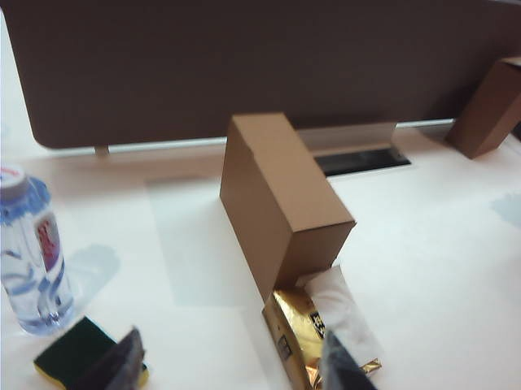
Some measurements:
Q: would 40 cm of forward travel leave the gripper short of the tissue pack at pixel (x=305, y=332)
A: no
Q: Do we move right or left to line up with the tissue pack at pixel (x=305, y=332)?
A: right
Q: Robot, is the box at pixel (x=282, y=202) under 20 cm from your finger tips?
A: no
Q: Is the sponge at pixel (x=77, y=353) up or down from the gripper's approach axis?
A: down
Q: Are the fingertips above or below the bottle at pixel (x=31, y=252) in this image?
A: below
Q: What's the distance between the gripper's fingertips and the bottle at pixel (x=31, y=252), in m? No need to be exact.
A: 0.34 m
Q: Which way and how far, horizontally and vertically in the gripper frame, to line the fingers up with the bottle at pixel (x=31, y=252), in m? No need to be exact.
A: left: 0.22 m and down: 0.14 m
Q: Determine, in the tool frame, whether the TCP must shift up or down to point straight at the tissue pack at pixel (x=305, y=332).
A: down
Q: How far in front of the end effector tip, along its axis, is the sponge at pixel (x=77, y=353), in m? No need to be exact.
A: 0.21 m
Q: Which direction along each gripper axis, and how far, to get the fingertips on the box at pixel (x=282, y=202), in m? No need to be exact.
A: right: 0.02 m, down: 0.15 m and forward: 0.33 m
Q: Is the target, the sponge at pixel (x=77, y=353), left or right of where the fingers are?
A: left
